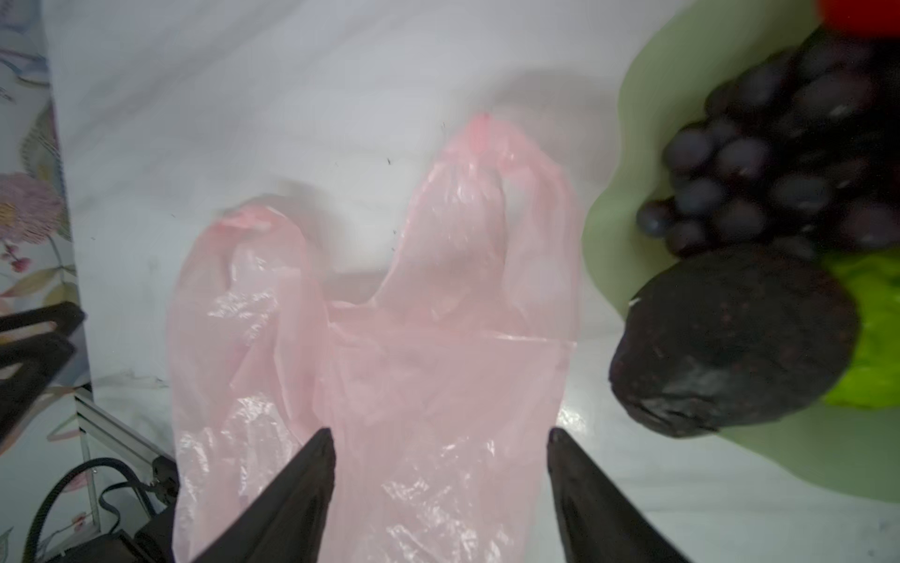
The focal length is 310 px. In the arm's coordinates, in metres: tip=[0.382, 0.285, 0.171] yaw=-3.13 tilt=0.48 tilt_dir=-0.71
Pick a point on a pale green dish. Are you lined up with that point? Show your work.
Pale green dish: at (608, 209)
Where the gripper would land: (508, 305)
Error right in the picture ≈ 0.055 m
Error up in the picture ≈ 0.065 m
Picture right, in the arm's axes = (cos(yaw), sin(yaw)) = (cos(-3.13), sin(-3.13)) = (-1.000, -0.012)
Picture up, in the arm's axes = (-sin(yaw), cos(yaw)) = (0.012, -1.000)
Move = error right · picture right + error up · picture up = 0.055 · (-1.000, -0.012) + 0.065 · (0.012, -1.000) = (-0.054, -0.066) m
Goal = tip + move = (0.382, 0.285) + (-0.054, -0.066) = (0.328, 0.219) m
Distance to move = √((-0.054)² + (-0.066)²) = 0.085 m
Lined up (within 0.02 m)? 0.085 ≥ 0.02, so no
